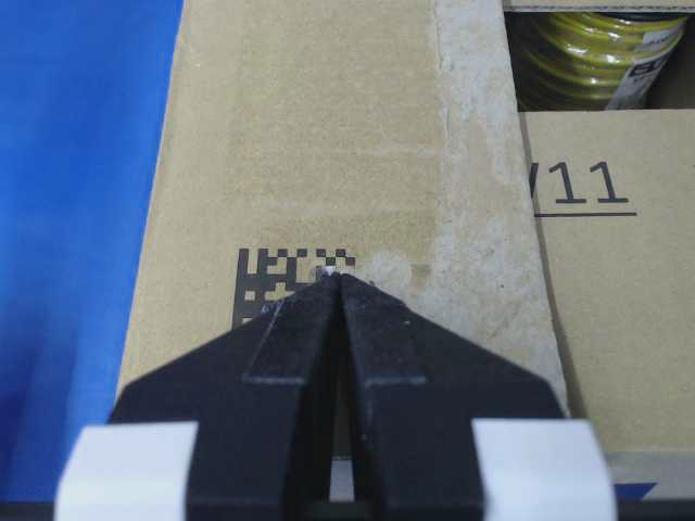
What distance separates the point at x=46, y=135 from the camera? About 29.6 centimeters
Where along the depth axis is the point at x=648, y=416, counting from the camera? About 15.0 centimeters
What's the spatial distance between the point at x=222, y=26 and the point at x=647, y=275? About 13.4 centimeters
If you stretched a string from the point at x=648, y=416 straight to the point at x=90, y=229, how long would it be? About 21.0 centimeters
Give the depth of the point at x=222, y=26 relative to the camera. About 20.3 centimeters
